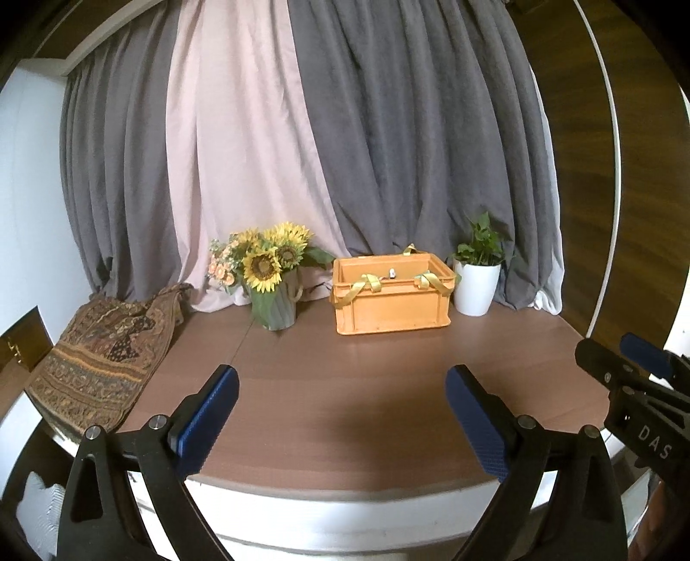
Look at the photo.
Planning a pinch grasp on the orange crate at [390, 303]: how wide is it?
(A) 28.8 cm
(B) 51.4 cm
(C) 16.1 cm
A
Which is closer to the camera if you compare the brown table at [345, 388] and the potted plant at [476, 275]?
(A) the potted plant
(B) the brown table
B
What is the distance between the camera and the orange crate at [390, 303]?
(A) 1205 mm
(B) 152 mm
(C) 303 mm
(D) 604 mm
D
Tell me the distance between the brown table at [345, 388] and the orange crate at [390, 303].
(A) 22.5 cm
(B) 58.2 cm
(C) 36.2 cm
A
